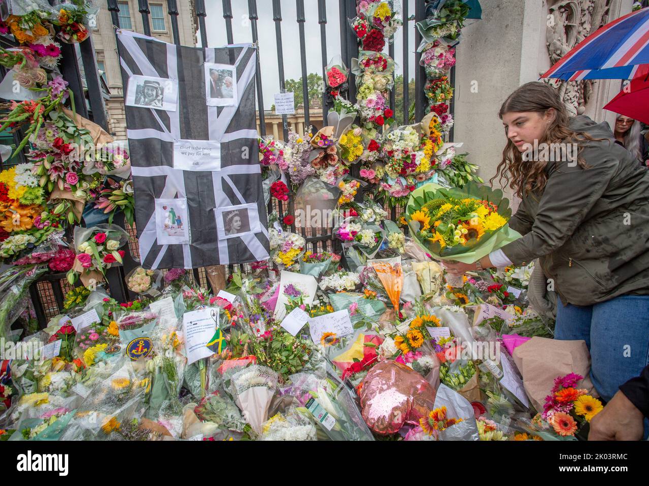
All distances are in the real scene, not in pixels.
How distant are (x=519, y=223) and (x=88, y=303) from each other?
3.15m

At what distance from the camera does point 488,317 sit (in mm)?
2428

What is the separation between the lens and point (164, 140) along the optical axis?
8.60 feet

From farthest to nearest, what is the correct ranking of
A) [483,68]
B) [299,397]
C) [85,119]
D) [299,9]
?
[483,68] > [299,9] > [85,119] > [299,397]

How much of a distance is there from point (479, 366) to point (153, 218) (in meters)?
2.55

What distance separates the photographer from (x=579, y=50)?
191 centimetres

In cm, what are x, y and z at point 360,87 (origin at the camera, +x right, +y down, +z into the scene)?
(36, -155, 338)

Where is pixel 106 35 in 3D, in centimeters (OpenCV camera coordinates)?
(-641, -610, 997)

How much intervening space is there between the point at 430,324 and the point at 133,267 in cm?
247

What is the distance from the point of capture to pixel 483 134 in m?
4.24

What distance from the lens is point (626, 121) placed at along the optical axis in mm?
3705

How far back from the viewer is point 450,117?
3.86 m

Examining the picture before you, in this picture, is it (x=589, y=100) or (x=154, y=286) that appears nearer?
(x=154, y=286)

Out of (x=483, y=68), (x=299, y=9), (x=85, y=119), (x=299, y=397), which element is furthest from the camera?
(x=483, y=68)

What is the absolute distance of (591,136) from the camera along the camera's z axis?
1.53 meters

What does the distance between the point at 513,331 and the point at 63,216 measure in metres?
3.40

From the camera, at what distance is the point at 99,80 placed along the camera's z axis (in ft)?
8.54

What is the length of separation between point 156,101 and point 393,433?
2.73m

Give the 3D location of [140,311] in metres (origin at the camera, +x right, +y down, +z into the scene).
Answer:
(-1.38, 0.52, 2.54)

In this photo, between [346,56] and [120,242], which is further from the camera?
[346,56]

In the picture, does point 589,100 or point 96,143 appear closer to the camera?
point 96,143

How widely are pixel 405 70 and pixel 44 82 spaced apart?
3.22 m

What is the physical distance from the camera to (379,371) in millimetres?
1963
